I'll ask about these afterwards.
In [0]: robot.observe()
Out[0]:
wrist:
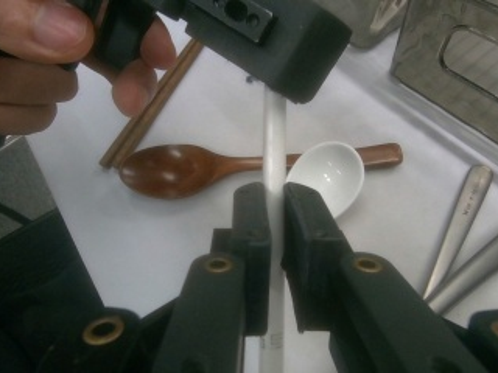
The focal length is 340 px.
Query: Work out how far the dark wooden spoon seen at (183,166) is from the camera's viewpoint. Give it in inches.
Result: 8.5 in
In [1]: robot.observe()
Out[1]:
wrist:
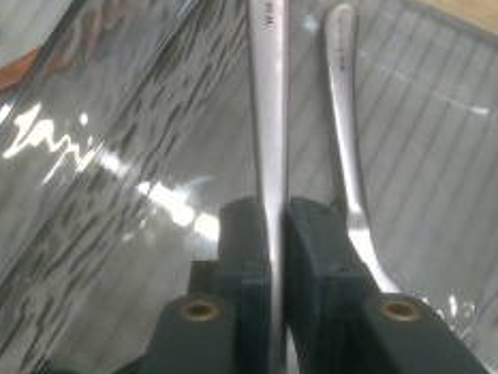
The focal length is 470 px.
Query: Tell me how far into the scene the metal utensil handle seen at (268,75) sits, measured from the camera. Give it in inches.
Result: 3.5 in
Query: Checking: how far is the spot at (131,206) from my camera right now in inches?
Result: 7.3 in
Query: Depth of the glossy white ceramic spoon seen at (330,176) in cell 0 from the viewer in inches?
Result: 7.9 in
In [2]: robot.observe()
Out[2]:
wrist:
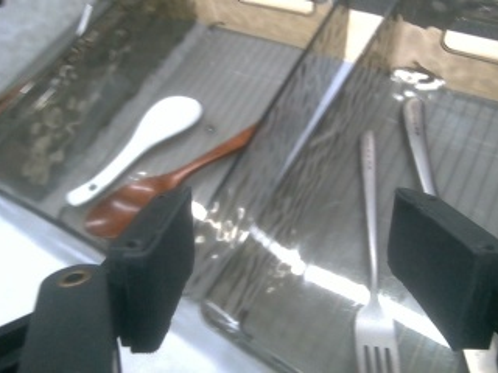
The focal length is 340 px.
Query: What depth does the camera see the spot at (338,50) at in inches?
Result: 11.1 in
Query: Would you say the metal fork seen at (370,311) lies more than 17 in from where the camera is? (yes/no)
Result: no
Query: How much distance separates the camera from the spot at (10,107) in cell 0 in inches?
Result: 5.7 in
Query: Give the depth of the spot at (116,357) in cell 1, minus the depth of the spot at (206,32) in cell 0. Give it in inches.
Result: 3.4 in
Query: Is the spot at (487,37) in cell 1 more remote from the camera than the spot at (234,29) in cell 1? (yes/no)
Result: yes
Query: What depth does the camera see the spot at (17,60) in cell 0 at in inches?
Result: 5.4 in
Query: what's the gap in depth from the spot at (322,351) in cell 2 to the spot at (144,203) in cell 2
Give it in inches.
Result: 1.9 in
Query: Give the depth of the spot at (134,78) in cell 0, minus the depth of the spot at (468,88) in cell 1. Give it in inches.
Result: -3.2 in
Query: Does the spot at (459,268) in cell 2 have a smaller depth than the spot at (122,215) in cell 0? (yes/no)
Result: yes
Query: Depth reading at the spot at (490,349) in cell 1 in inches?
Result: 7.1 in
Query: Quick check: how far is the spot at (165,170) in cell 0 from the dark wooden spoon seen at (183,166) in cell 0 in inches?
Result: 0.4 in
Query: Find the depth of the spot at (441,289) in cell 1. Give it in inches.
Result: 8.0 in
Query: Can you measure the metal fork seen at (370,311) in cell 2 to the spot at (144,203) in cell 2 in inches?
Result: 6.7 in
